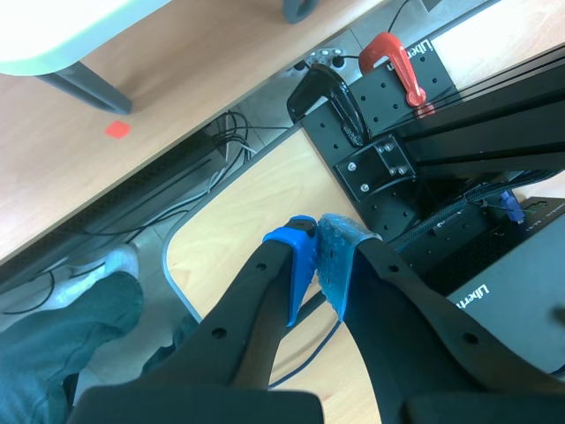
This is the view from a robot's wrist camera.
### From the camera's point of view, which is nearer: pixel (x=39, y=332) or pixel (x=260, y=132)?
Pixel (x=39, y=332) is nearer.

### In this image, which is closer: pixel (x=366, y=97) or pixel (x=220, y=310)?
Pixel (x=220, y=310) is the nearer one.

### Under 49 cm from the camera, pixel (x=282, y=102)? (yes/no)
No

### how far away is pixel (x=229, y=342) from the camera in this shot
That's 6.8 cm.

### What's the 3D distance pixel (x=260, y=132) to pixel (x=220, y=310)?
101.8 cm

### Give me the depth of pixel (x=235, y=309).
The camera is 7.7 cm from pixel (x=235, y=309).

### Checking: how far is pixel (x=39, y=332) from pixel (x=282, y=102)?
Roughly 85.4 cm.

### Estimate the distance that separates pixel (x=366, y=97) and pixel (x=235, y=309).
It comes to 39.6 cm.

